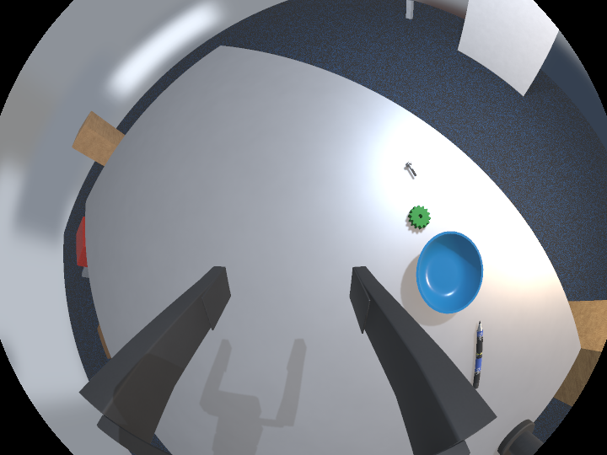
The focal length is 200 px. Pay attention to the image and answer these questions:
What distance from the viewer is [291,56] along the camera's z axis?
4.705 ft

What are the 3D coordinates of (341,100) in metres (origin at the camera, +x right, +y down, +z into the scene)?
(0.067, -0.225, 0.304)

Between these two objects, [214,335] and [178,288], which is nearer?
[214,335]

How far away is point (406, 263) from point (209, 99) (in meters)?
0.55

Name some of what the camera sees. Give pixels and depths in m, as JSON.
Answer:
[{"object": "pen", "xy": [478, 355], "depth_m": 0.154}, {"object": "bolt", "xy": [410, 168], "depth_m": 0.240}, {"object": "gear", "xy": [418, 220], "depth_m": 0.220}, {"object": "bowl", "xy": [449, 272], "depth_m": 0.199}]

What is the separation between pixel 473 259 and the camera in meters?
0.18

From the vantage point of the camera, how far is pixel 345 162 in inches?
10.68

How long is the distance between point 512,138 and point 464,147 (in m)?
0.58

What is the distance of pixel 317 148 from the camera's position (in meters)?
0.29

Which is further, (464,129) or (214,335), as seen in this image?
(464,129)

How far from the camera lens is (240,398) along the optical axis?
0.712 ft

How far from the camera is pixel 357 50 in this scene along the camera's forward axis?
1276mm

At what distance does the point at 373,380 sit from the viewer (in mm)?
191

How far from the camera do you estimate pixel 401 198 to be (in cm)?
24.0

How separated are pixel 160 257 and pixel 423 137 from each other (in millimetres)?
501

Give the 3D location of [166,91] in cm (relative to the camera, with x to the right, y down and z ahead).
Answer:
(-53.3, -53.0, 52.7)

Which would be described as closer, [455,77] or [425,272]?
[425,272]

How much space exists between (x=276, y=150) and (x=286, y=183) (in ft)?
0.22
